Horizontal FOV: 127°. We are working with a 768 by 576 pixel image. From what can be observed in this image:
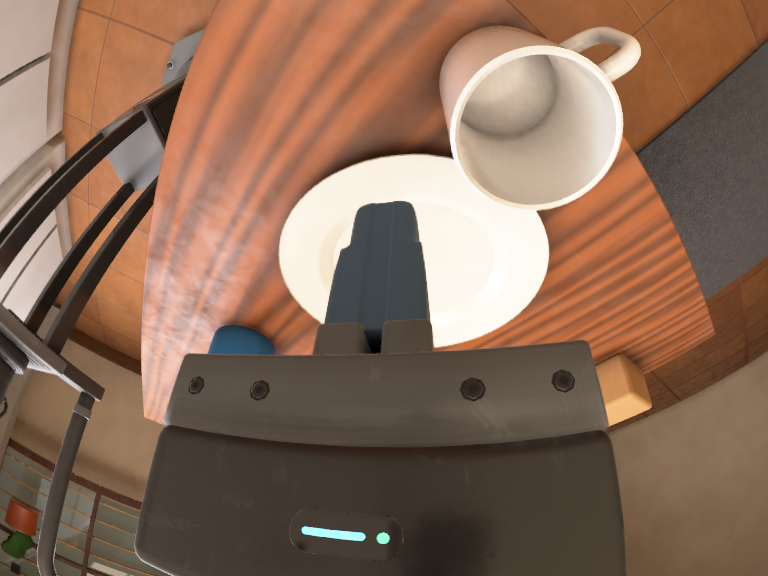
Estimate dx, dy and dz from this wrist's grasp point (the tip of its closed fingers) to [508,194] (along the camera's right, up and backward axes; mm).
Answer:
(65, 34, -47)

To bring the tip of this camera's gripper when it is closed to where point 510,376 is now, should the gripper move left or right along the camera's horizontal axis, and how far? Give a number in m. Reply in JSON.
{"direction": "right", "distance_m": 0.021}

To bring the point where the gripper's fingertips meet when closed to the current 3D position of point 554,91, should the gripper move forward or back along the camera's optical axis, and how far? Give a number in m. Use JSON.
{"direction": "forward", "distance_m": 0.063}

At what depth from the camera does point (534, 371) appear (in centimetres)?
6.1

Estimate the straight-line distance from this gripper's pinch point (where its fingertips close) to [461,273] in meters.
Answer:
0.222

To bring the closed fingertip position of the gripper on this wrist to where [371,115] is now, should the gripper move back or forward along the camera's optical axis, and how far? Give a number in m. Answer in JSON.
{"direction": "forward", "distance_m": 0.097}

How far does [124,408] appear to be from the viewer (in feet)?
7.453

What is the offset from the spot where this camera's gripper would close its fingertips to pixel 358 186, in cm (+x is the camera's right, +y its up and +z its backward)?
(-2.3, 6.0, -12.6)

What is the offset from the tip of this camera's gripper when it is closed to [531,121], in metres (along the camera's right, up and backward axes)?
(0.102, 0.102, -0.083)

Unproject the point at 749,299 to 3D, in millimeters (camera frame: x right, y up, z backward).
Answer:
(2508, -79, -1431)

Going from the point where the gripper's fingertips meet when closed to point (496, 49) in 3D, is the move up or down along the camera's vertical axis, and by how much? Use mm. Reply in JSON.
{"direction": "up", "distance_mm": 89}

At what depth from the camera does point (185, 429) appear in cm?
6.3

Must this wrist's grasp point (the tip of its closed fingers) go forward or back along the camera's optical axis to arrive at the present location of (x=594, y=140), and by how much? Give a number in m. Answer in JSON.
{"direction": "forward", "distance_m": 0.026}

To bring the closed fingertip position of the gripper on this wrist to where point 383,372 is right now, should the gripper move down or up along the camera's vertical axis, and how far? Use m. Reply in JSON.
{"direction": "down", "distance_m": 0.034}

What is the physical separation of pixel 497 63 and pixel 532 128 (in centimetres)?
11.7

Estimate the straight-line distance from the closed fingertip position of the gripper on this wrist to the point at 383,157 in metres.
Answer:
0.128

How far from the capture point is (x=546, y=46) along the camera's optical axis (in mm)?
109

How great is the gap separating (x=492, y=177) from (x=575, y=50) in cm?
10.2

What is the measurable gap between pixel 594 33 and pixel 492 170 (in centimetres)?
11.1

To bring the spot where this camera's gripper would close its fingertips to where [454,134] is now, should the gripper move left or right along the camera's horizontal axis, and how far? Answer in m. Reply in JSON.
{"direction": "right", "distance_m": 0.029}
